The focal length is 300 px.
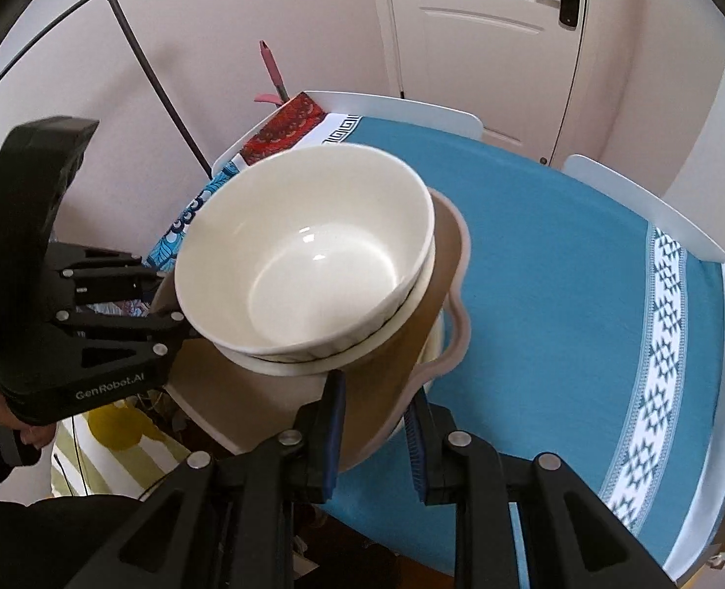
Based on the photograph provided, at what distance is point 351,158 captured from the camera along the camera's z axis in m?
0.147

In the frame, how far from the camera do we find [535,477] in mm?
59

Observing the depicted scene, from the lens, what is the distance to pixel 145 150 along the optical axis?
1.771 feet

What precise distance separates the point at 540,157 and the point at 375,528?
1467 millimetres

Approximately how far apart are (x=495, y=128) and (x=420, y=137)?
1.109 meters

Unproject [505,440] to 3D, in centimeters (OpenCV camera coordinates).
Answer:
(10.3, 10.5, 18.2)

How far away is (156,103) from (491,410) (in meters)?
0.865

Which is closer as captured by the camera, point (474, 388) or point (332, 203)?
point (332, 203)

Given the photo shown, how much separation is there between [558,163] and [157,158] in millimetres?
1509

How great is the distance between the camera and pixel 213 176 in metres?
0.334

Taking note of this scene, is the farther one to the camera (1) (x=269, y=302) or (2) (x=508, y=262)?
(2) (x=508, y=262)

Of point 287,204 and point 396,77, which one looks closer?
point 287,204

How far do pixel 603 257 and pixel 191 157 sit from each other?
0.895 m

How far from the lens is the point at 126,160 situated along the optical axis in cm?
50.8

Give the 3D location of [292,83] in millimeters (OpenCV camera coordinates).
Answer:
(-231, -692, 790)

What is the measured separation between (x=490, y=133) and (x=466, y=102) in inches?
7.16

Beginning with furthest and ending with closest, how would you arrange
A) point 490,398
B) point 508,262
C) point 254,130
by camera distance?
point 254,130 > point 508,262 > point 490,398

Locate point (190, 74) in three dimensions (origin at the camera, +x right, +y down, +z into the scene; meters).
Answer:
(-0.437, -0.563, 0.518)

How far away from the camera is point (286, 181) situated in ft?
0.523

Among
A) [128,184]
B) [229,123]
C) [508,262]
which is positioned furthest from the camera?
[229,123]

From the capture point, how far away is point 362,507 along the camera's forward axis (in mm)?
179

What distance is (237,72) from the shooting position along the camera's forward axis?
62.1 centimetres

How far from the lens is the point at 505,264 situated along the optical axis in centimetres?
24.2
